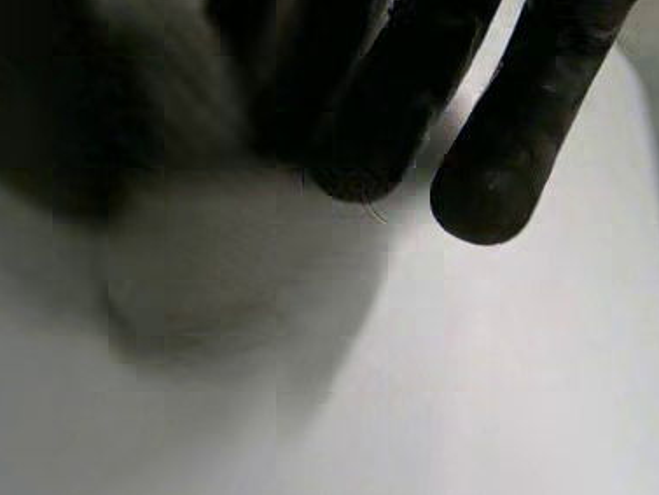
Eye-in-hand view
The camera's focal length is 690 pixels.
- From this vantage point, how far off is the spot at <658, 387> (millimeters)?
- 285mm.
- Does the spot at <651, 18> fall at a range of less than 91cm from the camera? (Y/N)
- Y.
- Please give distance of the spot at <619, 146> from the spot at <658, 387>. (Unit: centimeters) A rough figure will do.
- 20cm.
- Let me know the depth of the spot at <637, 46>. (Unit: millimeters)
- 620mm.
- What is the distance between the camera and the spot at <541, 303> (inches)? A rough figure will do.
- 10in.
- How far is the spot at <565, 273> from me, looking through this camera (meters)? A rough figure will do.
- 0.27m.
